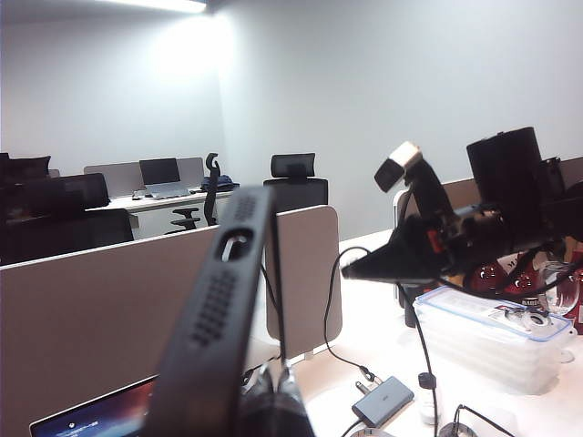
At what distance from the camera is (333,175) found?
3.492 metres

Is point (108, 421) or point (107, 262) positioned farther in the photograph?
point (107, 262)

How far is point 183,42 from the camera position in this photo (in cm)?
471.0

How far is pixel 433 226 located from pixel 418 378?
0.526m

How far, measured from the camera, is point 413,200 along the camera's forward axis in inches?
42.12

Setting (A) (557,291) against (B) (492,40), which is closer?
(A) (557,291)

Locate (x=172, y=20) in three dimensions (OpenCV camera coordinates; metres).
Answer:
(-1.408, -2.215, 4.624)

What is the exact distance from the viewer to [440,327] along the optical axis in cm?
90.2

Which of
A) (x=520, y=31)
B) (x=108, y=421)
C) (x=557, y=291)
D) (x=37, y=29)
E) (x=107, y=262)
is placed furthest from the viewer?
(x=37, y=29)

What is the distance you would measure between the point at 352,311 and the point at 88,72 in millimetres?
4268

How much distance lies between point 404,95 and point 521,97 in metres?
0.780

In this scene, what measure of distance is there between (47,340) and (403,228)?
0.561 metres

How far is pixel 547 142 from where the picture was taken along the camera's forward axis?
2090mm

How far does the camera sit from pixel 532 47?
2067 millimetres

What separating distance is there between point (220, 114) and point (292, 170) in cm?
261.5

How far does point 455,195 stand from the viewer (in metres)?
1.172

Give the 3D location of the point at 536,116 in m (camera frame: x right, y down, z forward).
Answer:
(1.202, -0.523, 2.103)

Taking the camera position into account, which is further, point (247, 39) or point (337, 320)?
point (247, 39)

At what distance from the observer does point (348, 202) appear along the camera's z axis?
3398 millimetres

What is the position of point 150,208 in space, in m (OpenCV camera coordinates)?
(-1.296, -0.092, 3.617)

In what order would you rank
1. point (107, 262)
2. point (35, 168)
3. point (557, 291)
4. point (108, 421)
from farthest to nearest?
point (35, 168) > point (557, 291) > point (107, 262) > point (108, 421)

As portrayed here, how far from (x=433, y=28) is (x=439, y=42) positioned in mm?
98

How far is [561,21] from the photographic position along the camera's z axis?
1942 millimetres
